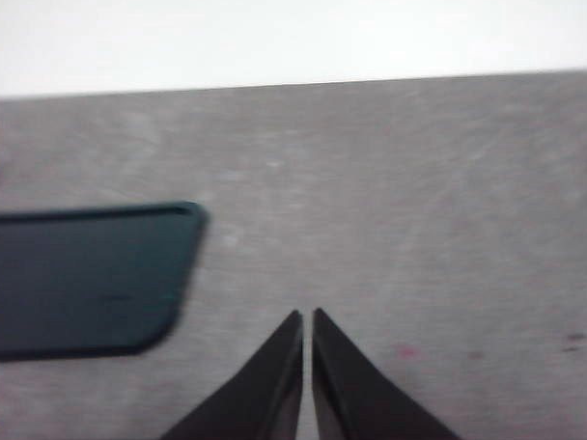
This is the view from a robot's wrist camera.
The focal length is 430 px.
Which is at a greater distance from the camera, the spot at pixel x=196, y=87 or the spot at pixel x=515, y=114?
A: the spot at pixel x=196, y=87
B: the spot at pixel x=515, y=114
A
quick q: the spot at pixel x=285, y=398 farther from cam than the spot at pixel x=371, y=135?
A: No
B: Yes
A
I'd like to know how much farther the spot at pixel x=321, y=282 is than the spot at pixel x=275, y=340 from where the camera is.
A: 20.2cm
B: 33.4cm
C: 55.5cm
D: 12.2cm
A
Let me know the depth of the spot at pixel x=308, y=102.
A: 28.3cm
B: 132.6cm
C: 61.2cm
C
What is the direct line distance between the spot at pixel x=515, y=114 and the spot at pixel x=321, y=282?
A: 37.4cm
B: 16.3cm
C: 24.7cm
A
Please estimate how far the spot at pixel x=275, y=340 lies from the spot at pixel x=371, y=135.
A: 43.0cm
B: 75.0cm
A
